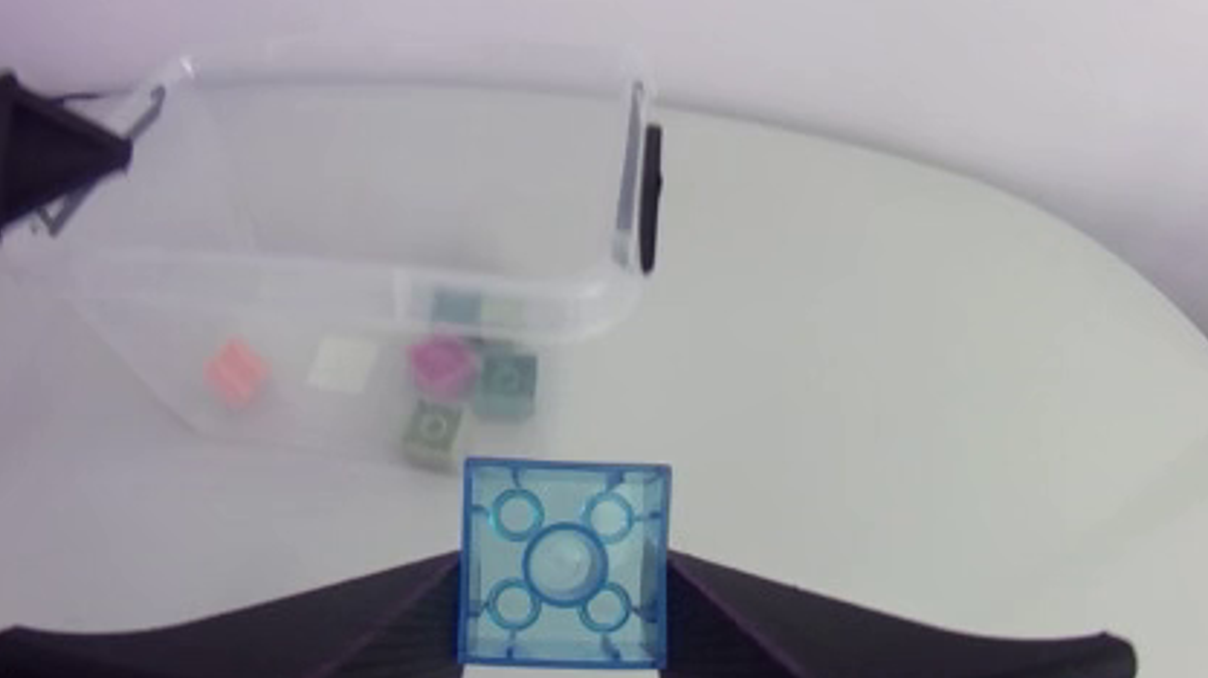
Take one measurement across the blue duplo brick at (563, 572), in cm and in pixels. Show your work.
Actual span ≈ 3.1 cm
Endpoints: (560, 668), (567, 462)
Span in pixels = sqrt((567 - 560)^2 + (668 - 462)^2) = 206 px
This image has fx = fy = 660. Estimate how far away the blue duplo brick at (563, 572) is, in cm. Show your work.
Depth = focal length * actual span / span in pixels = 660 * 3.1 / 206 = 9.9 cm
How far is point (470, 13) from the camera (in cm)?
54.6
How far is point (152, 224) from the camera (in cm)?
31.2
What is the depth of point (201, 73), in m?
0.315
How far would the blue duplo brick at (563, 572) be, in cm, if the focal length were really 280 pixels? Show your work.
Depth = focal length * actual span / span in pixels = 280 * 3.1 / 206 = 4.2 cm
